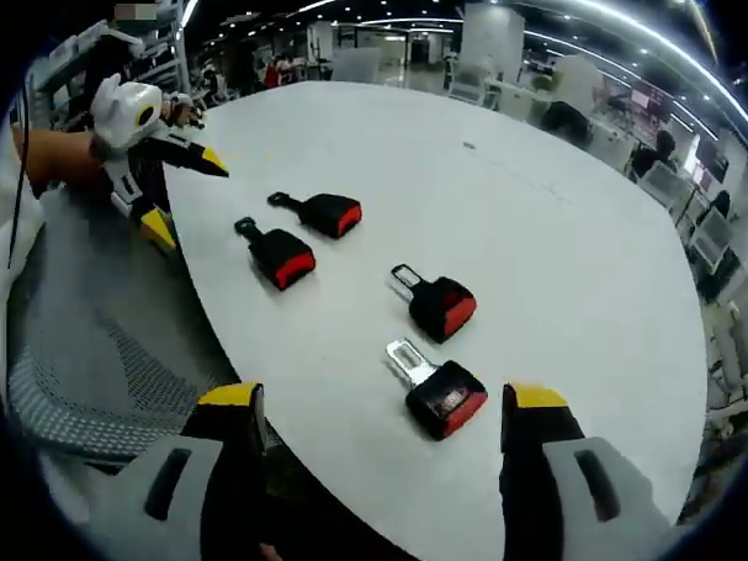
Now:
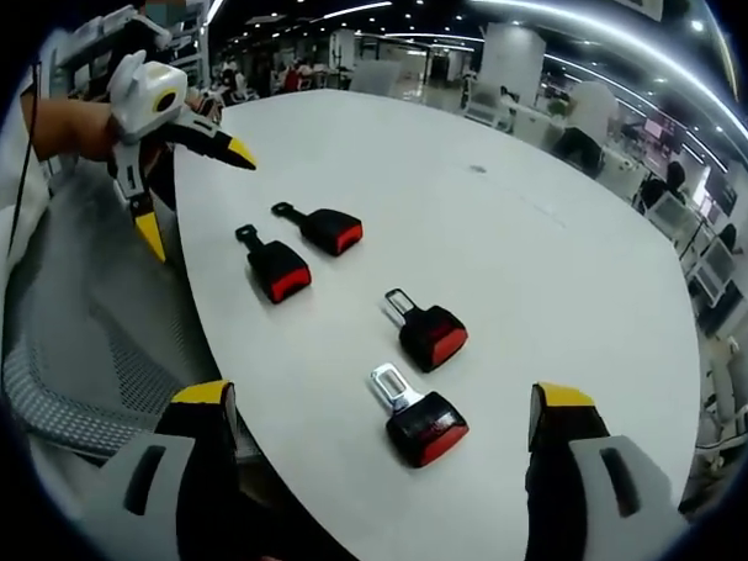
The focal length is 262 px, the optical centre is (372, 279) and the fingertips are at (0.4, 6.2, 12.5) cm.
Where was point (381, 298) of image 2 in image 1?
[387, 275]
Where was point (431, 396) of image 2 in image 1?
[448, 365]
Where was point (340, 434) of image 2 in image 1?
[358, 414]
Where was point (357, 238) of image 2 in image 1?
[357, 219]
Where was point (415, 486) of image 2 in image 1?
[437, 458]
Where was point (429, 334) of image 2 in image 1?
[439, 306]
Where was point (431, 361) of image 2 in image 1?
[444, 332]
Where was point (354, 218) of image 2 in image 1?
[352, 200]
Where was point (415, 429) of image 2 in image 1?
[435, 400]
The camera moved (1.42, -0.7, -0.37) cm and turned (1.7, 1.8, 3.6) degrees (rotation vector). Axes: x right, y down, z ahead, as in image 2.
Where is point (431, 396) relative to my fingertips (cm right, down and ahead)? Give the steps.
In image 1: (448, 365)
Lens distortion: too large to triangulate
Depth ≈ 18.6 cm
Right of the camera ≈ 4.7 cm
Down from the camera ≈ 9.1 cm
Offset = (right, down, depth) − fingertips = (4.7, 9.1, 18.6) − (0.4, 6.2, 12.5) = (4.3, 2.9, 6.1) cm
Between the fingers? no
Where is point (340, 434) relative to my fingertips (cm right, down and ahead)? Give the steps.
In image 1: (358, 414)
Lens distortion: too large to triangulate
Depth ≈ 18.0 cm
Right of the camera ≈ -2.5 cm
Down from the camera ≈ 12.2 cm
Offset = (right, down, depth) − fingertips = (-2.5, 12.2, 18.0) − (0.4, 6.2, 12.5) = (-2.9, 6.0, 5.5) cm
Between the fingers? no
